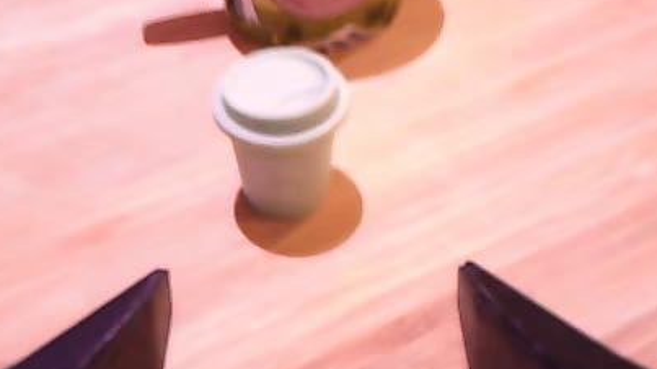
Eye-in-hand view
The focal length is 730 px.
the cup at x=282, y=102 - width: 3.1 centimeters.
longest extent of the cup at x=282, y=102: 4.7 centimeters.
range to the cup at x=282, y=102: 18.7 centimeters.
